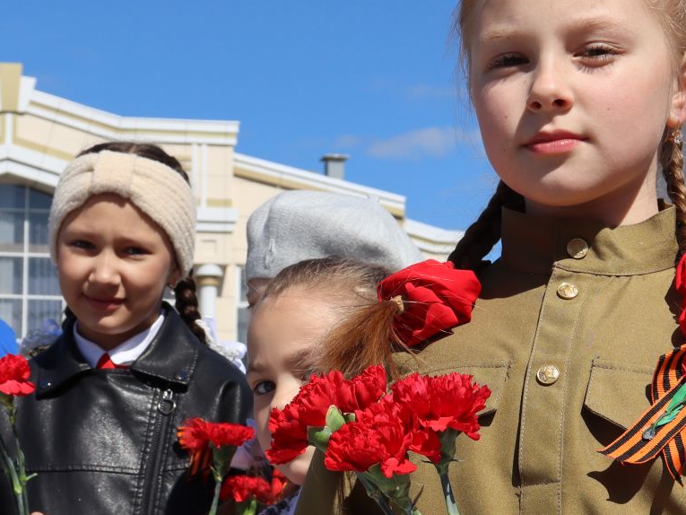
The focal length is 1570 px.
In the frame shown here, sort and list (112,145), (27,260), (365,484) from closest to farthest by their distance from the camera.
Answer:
(365,484) → (112,145) → (27,260)

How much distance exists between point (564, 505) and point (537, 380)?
0.41 ft

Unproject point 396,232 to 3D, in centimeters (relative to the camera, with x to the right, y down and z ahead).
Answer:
(10, -5, 290)

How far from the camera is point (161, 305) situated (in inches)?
108

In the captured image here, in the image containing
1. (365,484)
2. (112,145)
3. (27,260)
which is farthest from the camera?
(27,260)

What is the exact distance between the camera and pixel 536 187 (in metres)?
1.54

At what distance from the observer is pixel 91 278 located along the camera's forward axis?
2.57 meters

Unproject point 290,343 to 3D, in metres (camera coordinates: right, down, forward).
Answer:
(-0.07, 0.12, 2.17)

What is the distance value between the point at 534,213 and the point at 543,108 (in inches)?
5.9

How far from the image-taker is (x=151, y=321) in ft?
8.73

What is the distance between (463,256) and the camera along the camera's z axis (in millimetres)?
1736

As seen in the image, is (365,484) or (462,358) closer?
(365,484)

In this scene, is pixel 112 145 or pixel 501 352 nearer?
pixel 501 352

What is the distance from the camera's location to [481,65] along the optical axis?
1.57m

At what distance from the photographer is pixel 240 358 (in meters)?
3.11

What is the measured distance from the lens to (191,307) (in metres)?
3.11

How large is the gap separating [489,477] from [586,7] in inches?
17.9

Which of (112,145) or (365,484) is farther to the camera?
(112,145)

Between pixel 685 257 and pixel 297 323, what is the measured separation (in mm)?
785

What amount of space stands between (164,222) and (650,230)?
3.94ft

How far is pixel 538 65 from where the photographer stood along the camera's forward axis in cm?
152

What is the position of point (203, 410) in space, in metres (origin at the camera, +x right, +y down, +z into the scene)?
(-0.23, 0.25, 2.58)

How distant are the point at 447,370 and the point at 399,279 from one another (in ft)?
0.36
